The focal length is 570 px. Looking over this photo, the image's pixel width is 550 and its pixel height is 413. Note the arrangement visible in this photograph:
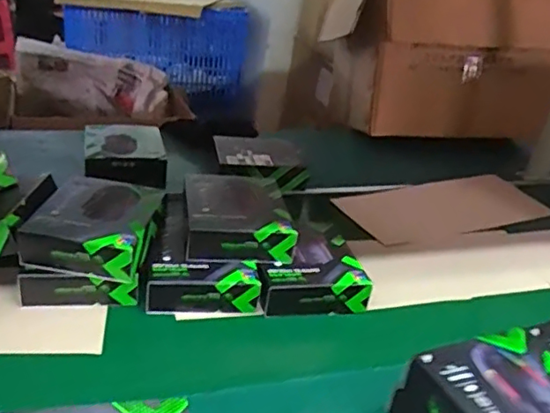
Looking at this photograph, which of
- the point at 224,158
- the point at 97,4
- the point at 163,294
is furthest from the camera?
the point at 97,4

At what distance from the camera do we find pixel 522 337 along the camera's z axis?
2.163ft

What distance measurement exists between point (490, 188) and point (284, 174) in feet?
1.48

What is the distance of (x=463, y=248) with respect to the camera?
41.47 inches

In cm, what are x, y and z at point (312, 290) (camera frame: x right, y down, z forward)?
(5.2, 11.9, 80.2)

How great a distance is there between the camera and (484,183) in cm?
125.6

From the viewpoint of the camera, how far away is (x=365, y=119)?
4.847 ft

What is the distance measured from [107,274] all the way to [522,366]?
1.663ft

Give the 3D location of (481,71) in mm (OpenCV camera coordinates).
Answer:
(493, -321, 1402)

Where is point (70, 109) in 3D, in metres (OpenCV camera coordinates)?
(-0.686, -0.324, 1.867)

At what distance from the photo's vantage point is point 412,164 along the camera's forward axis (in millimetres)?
1504

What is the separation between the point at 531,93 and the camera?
1.42 m

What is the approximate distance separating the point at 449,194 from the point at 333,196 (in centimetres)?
23.6

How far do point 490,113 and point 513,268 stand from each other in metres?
0.55

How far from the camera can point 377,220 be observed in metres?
1.15

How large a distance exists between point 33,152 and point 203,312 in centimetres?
63.3

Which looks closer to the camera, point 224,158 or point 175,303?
point 175,303

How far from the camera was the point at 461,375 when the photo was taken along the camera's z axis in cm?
59.5

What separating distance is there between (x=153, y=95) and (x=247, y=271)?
1.19m

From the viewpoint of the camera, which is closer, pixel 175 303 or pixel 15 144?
pixel 175 303

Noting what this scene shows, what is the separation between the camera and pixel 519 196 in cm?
123.4

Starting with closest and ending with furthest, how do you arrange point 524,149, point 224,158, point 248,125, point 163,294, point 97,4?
1. point 163,294
2. point 224,158
3. point 248,125
4. point 524,149
5. point 97,4
